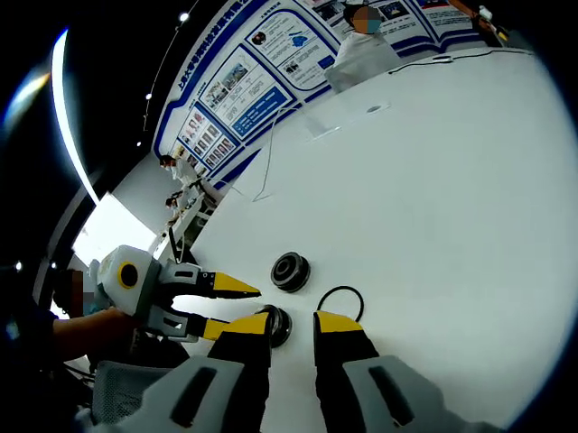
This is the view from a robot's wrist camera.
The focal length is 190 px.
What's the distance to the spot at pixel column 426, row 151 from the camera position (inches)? I'd say 7.2 in.
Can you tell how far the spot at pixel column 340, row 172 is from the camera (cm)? I'd estimate 29.0 cm.
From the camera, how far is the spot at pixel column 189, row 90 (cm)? Close to 205.2 cm.
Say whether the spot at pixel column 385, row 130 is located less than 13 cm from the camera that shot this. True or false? False
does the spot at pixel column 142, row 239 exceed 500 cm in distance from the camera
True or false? False
